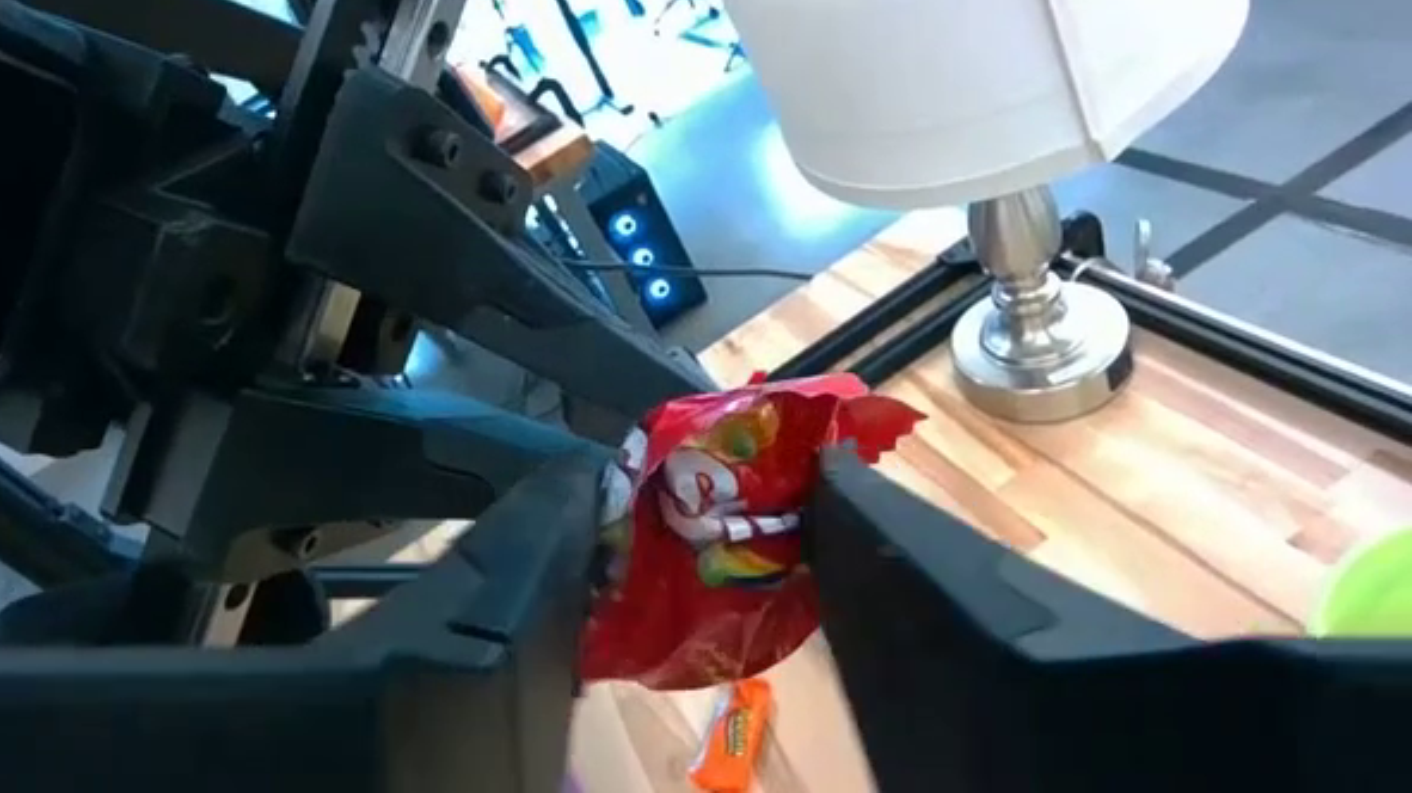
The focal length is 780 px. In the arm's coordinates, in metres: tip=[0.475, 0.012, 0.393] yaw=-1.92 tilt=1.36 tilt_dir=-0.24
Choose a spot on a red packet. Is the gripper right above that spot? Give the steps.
Red packet: at (717, 507)
Spot straight below the gripper: (720, 492)
Gap right in the image ≈ 0.002 m
Gap up in the image ≈ -0.008 m
Image right, in the arm's axes = (cos(yaw), sin(yaw)) = (cos(-1.92), sin(-1.92)) = (-0.342, -0.940)
Image up, in the arm's axes = (-sin(yaw), cos(yaw)) = (0.940, -0.342)
Move = gap right × image right + gap up × image up = 0.002 × (-0.342, -0.940) + (-0.008) × (0.940, -0.342) = (-0.008, 0.001) m
New position = tip + move = (0.475, 0.012) + (-0.008, 0.001) = (0.467, 0.013) m
Length of the move = √((-0.008)² + 0.001²) = 0.008 m
Lined up (within 0.02 m)? 0.008 < 0.02, so yes
